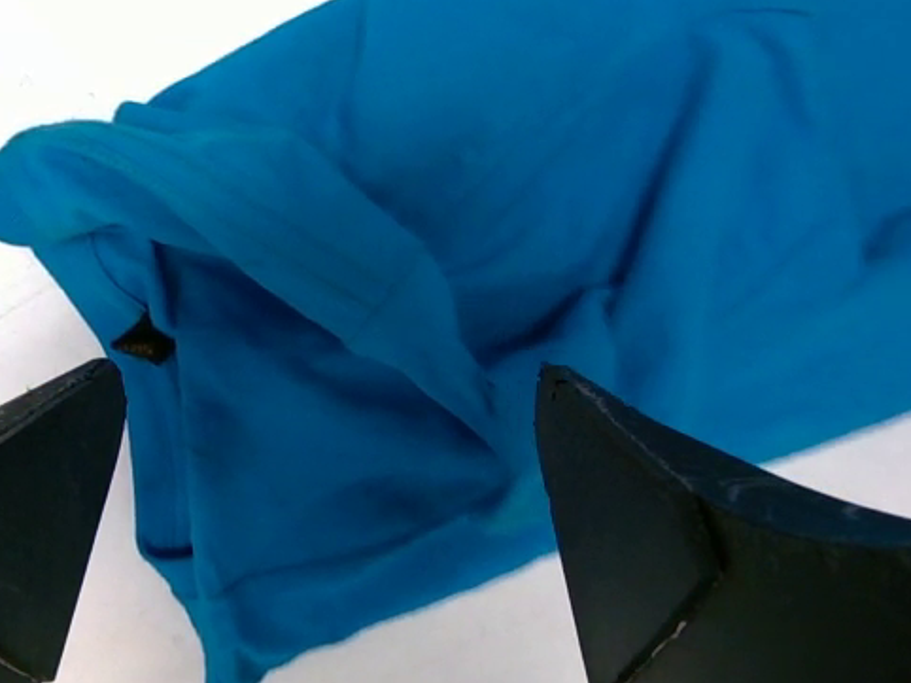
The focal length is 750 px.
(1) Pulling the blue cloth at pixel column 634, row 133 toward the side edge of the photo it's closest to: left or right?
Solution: Right
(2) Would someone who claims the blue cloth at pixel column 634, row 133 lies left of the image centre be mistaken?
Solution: Yes
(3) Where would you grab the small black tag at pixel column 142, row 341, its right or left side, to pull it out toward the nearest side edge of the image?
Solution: Left
